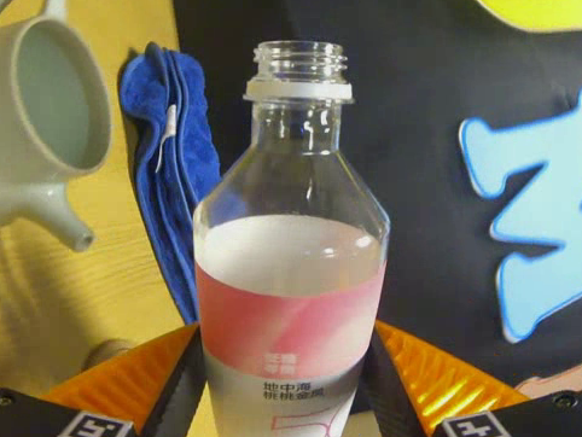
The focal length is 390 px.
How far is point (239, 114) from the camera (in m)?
0.515
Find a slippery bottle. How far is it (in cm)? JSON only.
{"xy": [289, 217], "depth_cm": 9.6}
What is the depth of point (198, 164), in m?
0.386
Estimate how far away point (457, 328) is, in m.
0.456
